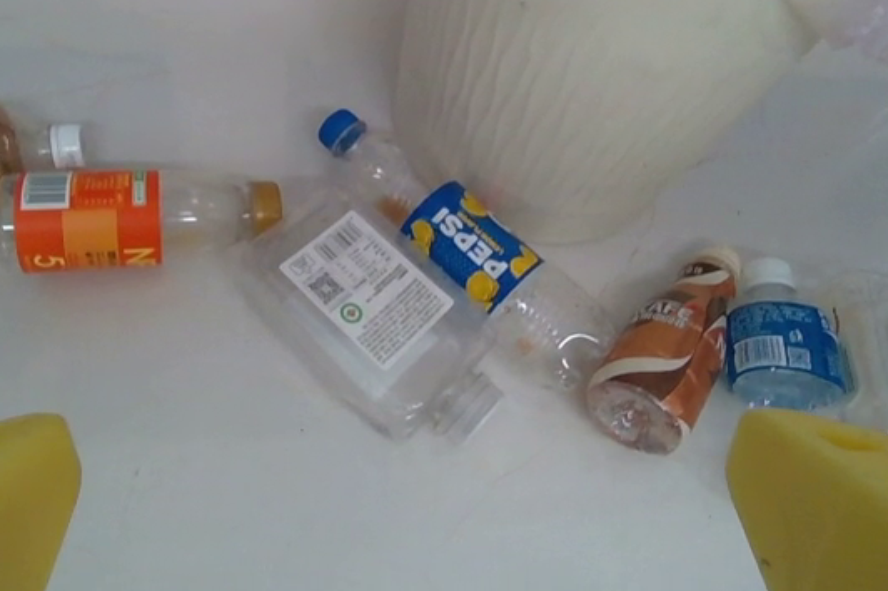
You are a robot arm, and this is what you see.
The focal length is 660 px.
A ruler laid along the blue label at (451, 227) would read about 7.6 cm.
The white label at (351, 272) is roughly 8.2 cm across.
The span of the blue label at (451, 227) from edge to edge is 4.4 cm.
